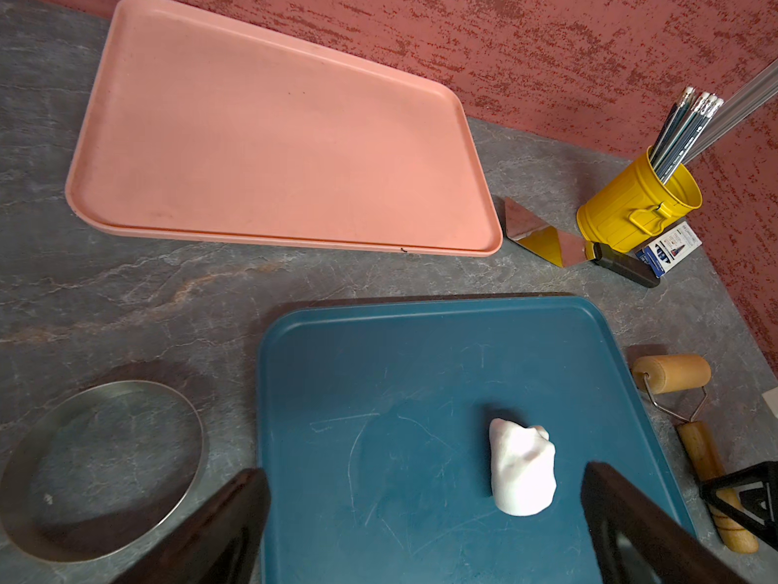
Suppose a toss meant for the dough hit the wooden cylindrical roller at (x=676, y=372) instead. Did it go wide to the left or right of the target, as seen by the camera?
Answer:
right
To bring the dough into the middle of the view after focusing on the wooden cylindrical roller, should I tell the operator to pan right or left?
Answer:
left
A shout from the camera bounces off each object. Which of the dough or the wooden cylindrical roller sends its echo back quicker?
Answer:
the dough
